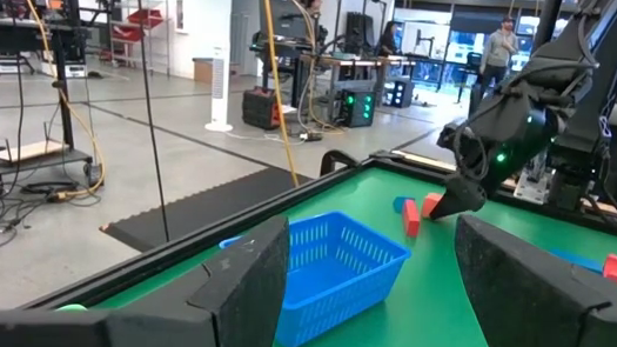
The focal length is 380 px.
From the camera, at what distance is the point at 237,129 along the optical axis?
13.903 feet

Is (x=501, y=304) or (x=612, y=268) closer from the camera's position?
(x=501, y=304)

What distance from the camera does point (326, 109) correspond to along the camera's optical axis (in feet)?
15.90

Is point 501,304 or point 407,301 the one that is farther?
point 407,301

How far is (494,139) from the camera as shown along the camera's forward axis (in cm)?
43.2

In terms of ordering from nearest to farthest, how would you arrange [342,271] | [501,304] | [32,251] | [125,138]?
[501,304]
[342,271]
[32,251]
[125,138]

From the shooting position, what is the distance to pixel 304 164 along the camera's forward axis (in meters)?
3.38

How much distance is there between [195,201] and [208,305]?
252.9 centimetres

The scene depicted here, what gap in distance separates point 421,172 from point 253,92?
152.83 inches

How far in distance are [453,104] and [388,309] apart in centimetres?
524.1

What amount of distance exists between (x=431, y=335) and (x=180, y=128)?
4.07m

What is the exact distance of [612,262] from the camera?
437 mm

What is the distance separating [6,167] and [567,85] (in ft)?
10.02

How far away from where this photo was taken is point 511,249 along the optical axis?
0.258 ft

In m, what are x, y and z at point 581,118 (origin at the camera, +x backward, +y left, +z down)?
(-0.573, -0.436, -0.088)

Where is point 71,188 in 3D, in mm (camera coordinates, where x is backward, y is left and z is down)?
(-2508, 1495, 97)

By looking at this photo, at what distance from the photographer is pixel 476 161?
0.49 meters

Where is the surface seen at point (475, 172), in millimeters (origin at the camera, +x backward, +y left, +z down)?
(-479, -217, -1)

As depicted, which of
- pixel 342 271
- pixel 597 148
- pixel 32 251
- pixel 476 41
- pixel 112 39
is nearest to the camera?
pixel 342 271

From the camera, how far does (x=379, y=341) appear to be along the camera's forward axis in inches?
12.95

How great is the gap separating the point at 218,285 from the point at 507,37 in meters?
5.25

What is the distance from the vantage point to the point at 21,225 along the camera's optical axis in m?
2.08
